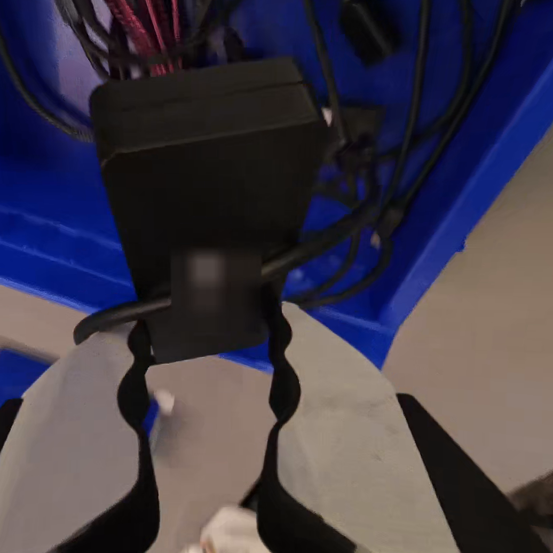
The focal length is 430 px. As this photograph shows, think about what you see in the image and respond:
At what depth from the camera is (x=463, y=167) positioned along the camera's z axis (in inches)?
8.92

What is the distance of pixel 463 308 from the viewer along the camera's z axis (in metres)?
0.314

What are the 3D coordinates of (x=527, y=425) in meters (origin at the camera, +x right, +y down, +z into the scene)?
(0.202, 0.127, 0.372)

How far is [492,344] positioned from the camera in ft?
1.075

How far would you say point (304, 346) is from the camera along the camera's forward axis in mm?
108

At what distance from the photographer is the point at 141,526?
64 millimetres

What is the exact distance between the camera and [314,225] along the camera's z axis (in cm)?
28.7

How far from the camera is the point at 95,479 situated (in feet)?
0.211

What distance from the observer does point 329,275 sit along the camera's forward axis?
0.266 metres

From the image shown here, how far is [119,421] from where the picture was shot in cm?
7.7

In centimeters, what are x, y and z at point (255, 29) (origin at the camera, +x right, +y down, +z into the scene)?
(-1.3, -11.6, 23.4)

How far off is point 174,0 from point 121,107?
165mm

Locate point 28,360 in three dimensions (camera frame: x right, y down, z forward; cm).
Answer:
(-38.1, 12.8, 59.6)
